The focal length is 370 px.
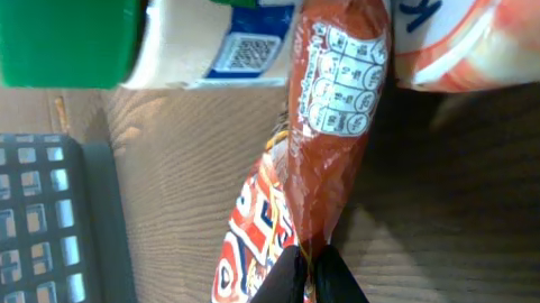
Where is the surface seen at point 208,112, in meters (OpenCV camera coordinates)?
(-0.033, -0.021, 0.200)

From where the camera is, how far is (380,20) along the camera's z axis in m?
0.06

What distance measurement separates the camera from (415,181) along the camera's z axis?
9.4cm

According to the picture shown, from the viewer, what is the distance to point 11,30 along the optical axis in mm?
68

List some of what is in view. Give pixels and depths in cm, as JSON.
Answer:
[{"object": "orange snack wrapper", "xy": [331, 102], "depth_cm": 6.9}]

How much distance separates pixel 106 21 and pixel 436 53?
6.2 centimetres

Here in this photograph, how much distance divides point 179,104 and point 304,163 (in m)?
0.17

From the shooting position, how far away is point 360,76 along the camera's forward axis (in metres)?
0.07

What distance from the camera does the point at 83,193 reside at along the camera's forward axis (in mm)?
394

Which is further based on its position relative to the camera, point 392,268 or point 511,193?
point 392,268

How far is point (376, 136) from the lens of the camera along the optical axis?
0.10 m

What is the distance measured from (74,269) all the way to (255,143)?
1.008ft

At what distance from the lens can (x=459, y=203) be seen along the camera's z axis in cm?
8.5

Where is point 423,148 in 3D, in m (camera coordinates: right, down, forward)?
(0.040, -0.001, 0.091)

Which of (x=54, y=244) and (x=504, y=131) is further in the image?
(x=54, y=244)

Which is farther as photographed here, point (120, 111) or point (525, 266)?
point (120, 111)

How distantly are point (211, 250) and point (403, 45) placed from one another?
0.18 metres

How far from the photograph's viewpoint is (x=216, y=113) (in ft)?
0.63
